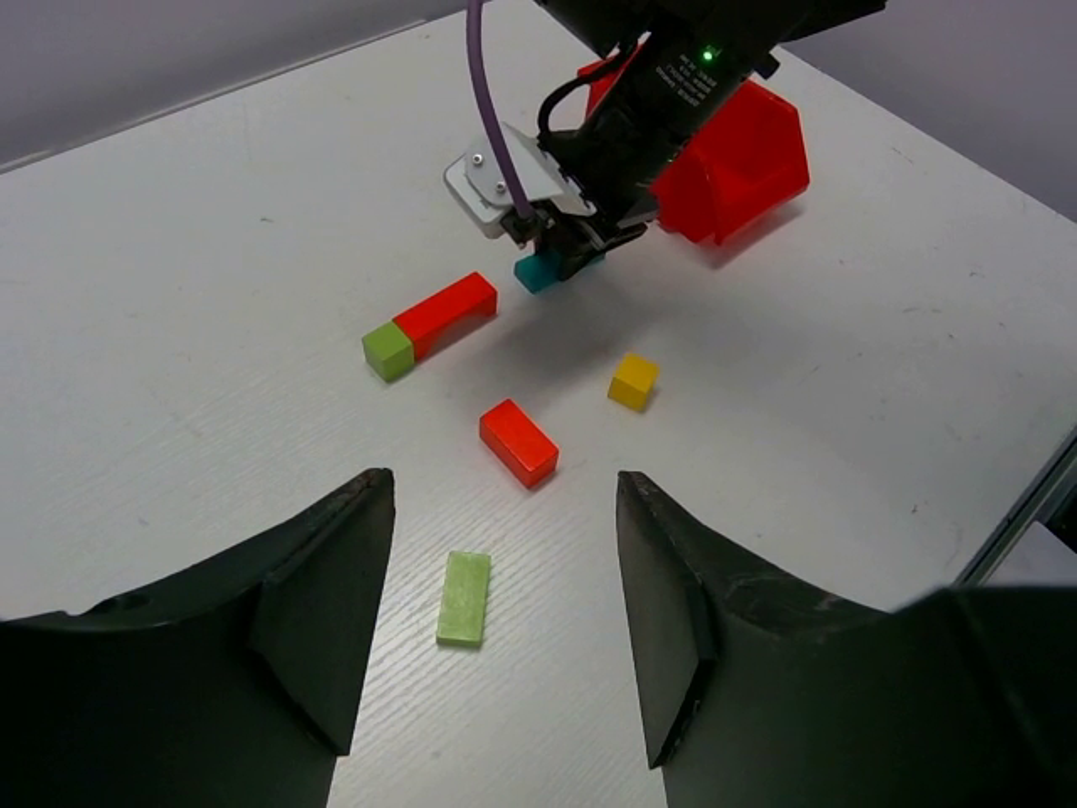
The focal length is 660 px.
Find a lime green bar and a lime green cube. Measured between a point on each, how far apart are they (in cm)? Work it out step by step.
Lime green bar: pixel (461, 618), depth ~ 36.3 cm
Lime green cube: pixel (387, 345), depth ~ 44.0 cm
Gap in the image plane ~ 16.7 cm
Depth gap = 44.0 - 36.3 = 7.7 cm
Total distance = sqrt(gap in the image plane**2 + depth gap**2) = sqrt(16.7**2 + 7.7**2) = 18.4 cm
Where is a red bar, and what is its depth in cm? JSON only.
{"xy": [468, 298], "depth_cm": 46.8}
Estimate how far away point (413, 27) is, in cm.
69.2
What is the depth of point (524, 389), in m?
0.460
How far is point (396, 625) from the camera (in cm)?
36.9
